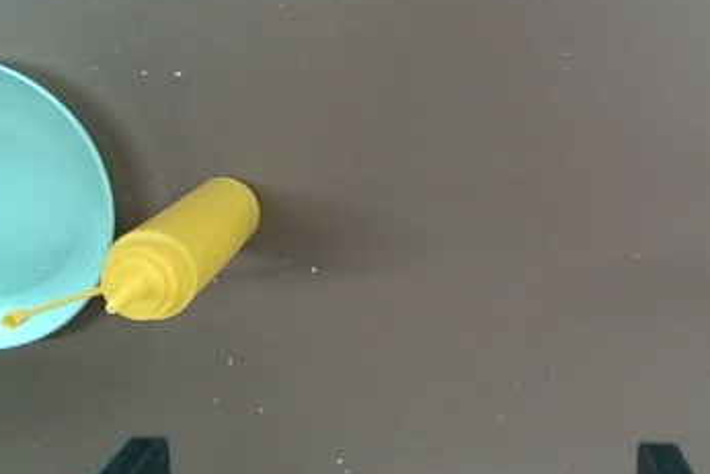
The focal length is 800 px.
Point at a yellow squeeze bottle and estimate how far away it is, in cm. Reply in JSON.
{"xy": [161, 261], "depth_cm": 39.0}
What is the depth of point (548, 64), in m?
0.51
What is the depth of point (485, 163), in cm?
52.6
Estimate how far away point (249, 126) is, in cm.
52.3
